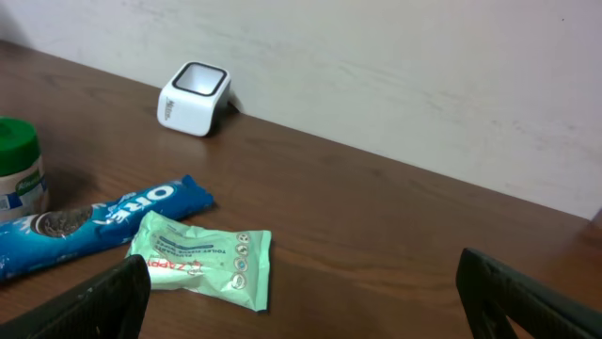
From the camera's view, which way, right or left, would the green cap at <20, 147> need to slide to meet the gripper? right
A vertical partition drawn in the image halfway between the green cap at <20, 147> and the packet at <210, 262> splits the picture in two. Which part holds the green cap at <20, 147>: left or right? left
